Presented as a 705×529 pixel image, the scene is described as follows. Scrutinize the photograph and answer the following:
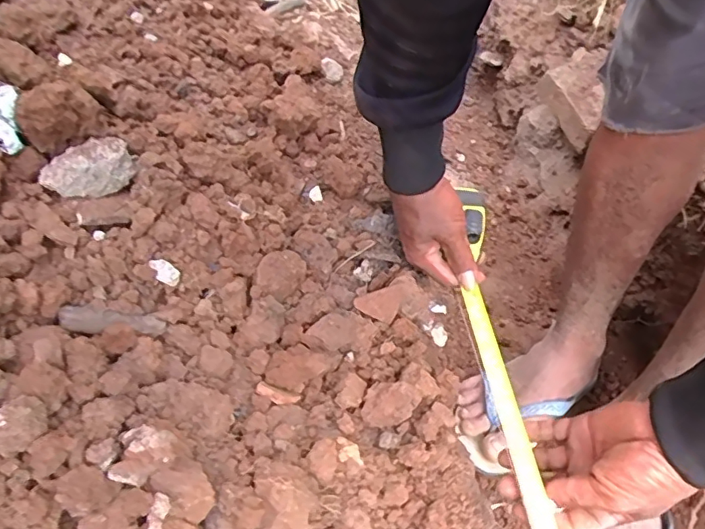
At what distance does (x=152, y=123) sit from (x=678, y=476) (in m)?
0.507

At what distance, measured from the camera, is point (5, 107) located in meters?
0.403

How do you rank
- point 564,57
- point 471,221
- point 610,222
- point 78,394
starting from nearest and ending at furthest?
1. point 78,394
2. point 471,221
3. point 610,222
4. point 564,57

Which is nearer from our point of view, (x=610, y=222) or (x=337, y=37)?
(x=610, y=222)

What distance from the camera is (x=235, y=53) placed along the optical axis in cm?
67.1

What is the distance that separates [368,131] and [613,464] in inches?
17.90

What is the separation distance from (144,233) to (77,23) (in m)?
0.278

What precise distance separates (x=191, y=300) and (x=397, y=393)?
6.93 inches

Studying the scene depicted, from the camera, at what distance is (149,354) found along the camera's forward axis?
0.365m

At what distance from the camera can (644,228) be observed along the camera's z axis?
58.4 centimetres

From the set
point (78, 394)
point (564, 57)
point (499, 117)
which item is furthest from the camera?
point (499, 117)

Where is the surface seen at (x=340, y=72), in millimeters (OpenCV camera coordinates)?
(-17, -270, 753)

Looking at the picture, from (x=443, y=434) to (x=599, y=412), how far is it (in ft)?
0.422

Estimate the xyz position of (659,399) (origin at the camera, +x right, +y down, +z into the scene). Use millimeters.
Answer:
(225, 99, 384)

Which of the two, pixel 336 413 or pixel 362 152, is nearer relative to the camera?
pixel 336 413

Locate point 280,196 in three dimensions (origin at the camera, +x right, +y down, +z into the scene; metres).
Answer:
(-0.070, -0.066, 0.523)

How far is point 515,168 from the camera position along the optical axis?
1.071m

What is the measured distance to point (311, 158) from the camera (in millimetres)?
614

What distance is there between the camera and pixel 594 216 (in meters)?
0.608

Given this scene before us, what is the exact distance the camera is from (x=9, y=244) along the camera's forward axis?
0.374 m

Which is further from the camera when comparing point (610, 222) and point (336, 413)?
point (610, 222)

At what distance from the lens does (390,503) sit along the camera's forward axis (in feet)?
1.237

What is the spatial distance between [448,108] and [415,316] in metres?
0.189
